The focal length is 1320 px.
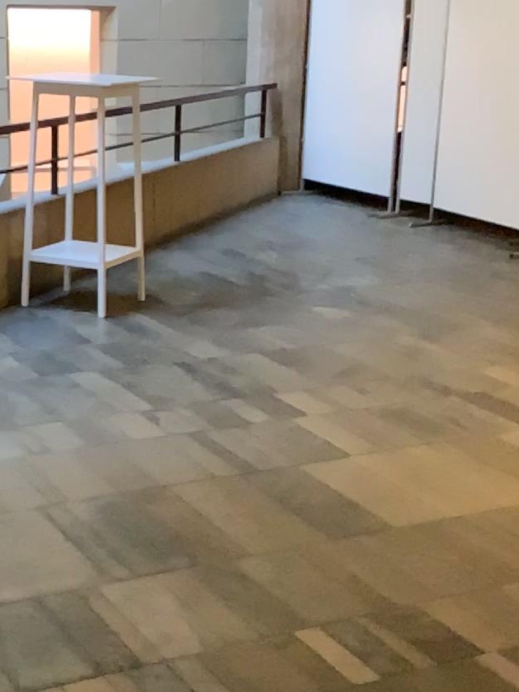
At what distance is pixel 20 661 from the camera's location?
3244mm

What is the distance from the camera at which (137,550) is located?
3.93 meters

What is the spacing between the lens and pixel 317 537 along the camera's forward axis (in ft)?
13.4

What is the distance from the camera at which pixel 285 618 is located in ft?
11.7

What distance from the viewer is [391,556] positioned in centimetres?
398

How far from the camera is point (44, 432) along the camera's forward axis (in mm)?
4832
